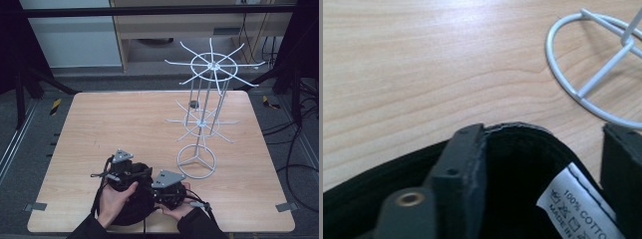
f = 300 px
Q: i need the depth for the white care label at (583, 221)
Give it in mm.
A: 91
Q: Which one's nearer, the surface at (338, 78) or the surface at (580, 26)?
A: surface at (338, 78)
Q: distance camera the surface at (610, 212)
Give it in mm.
A: 87
Q: Find the depth of the surface at (395, 126). Give it in mm.
A: 191
Q: I want to know how far the surface at (347, 219) is from the camera. Give it in mm.
A: 124
